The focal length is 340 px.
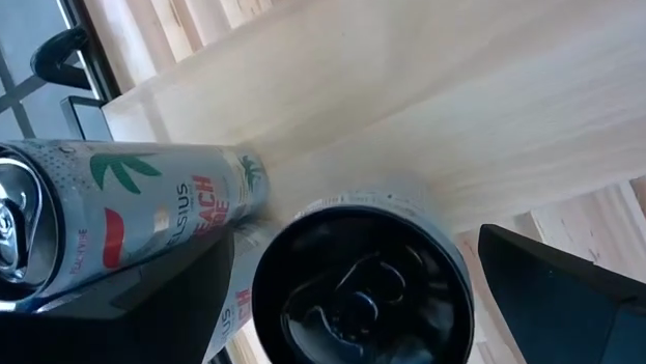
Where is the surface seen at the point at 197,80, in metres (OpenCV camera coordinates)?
(-0.097, -0.079, 0.261)

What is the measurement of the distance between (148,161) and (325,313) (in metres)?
0.11

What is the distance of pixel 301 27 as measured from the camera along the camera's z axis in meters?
0.24

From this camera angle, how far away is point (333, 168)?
9.38 inches

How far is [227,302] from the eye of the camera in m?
0.16

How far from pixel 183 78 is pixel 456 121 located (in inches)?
8.13

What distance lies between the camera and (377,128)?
22.8cm

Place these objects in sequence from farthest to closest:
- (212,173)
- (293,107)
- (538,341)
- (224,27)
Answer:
(224,27), (293,107), (212,173), (538,341)

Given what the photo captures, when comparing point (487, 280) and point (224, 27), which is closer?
point (487, 280)

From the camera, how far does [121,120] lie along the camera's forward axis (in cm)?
28.2

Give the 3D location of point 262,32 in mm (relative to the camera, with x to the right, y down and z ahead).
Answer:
(-44, -108, 244)

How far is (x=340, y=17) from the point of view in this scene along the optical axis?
228mm

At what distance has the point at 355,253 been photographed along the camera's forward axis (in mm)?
79

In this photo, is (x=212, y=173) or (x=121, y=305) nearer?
(x=121, y=305)

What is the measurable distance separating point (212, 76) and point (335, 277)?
0.734 ft

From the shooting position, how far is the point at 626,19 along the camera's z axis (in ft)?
0.61

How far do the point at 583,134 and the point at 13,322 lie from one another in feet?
0.82

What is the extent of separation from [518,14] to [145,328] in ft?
0.79

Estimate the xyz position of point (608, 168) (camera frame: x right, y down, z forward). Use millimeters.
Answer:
(167, -8, 194)

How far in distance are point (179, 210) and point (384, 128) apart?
5.45 inches

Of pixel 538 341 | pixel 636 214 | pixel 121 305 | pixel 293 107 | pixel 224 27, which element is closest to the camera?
pixel 121 305

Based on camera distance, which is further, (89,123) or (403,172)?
(89,123)

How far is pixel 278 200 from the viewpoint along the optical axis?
0.823ft
